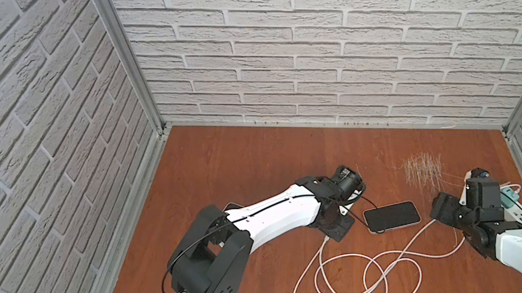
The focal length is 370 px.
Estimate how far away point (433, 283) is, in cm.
90.1
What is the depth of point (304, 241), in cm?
96.6
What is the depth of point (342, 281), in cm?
89.9
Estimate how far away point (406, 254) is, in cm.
94.5
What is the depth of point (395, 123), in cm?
126.8
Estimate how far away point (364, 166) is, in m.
1.12
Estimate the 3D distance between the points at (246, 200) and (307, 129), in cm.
32.1
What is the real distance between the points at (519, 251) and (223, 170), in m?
0.81
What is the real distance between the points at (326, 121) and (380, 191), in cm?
33.3
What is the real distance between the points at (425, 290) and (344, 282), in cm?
19.4
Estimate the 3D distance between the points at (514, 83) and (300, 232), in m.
0.79
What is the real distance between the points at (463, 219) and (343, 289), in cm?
32.7
